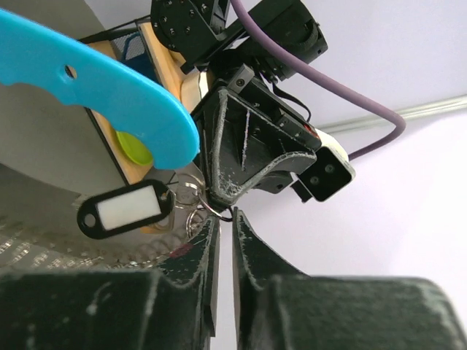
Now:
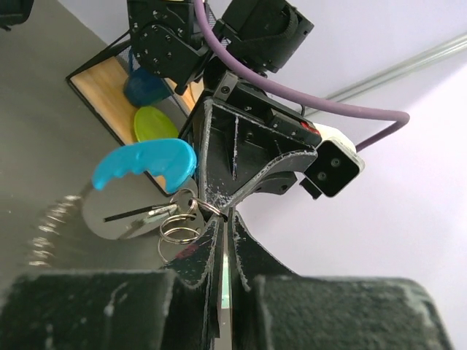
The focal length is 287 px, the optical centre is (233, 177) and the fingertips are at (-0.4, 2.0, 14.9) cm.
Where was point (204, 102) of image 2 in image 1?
[219, 91]
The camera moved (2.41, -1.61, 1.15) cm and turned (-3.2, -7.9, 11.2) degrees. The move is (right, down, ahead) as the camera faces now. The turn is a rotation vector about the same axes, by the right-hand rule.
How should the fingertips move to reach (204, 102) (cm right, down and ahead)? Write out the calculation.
Same point in image 1: (219, 91)
Lens distortion: small
Corrected for the turn = (219, 91) rotated by (3.2, 7.9, -11.2) degrees = (240, 74)
Parallax in x = 240 - 204 = 36 px
Pixels from centre = 240 - 233 = 7 px
Depth = (focal length * move right - pixels from centre * move ahead) / parallax = (287 * 2.41 - 7 * 1.15) / 36 = (691.67 - 8.05) / 36 = 683.62 / 36 = 19.0 cm
Right of the camera = (x - centre x) * depth / focal length = (204 - 233) * 19.0 / 287 = -1.9 cm
Down from the camera = (y - centre y) * depth / focal length = (102 - 177) * 19.0 / 287 = -5.0 cm
Offset = (right, down, depth) - fingertips = (-1.9, -5.0, 19.0) - (-0.4, 2.0, 14.9) = (-1.5, -7.0, 4.1) cm
Between the fingers? no
